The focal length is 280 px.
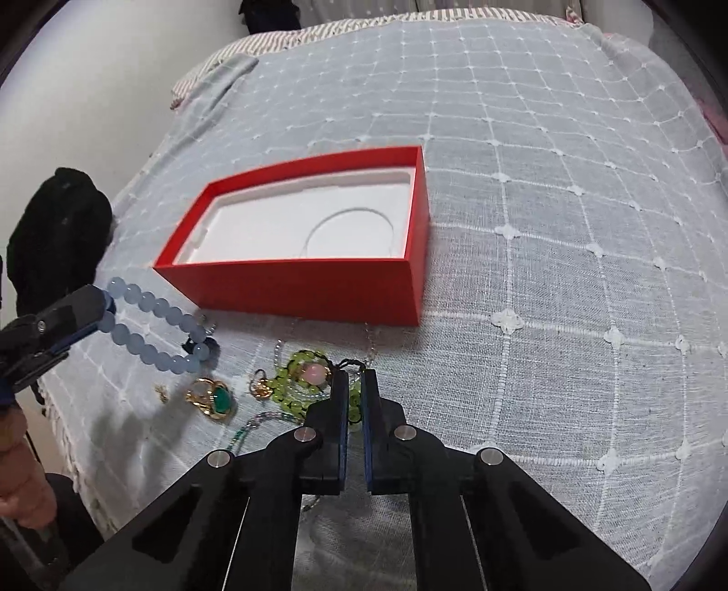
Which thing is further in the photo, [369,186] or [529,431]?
[369,186]

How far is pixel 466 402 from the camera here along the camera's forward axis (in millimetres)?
123

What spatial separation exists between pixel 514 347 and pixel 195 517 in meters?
0.150

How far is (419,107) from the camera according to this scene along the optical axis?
1.015ft

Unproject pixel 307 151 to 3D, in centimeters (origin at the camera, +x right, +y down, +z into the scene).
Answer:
(-6.0, -19.0, 29.8)

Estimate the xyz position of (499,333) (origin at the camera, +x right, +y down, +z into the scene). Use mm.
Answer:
(76, 14, 135)

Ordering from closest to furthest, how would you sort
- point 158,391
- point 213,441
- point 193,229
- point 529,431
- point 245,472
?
point 245,472 < point 529,431 < point 213,441 < point 158,391 < point 193,229

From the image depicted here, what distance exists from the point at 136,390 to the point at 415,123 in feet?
1.336

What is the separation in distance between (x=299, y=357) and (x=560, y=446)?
14.2 centimetres

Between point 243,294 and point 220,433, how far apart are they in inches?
3.52

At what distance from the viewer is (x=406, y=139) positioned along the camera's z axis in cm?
26.1

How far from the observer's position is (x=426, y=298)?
159mm

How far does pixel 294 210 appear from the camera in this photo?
175 mm

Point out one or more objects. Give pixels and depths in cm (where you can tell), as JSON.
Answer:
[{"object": "white-gridded quilt", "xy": [546, 227], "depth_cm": 16.2}, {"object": "open red box", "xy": [310, 282], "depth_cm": 13.6}, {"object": "pale blue bead bracelet", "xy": [150, 328]}, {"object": "black bag", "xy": [55, 237]}, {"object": "green bead bracelet", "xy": [296, 387]}, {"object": "green stone", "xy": [218, 397], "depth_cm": 14.2}]

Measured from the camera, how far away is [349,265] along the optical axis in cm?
11.5

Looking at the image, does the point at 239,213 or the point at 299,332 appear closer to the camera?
the point at 299,332

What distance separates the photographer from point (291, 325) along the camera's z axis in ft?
0.577

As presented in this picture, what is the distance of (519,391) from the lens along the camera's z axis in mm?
116
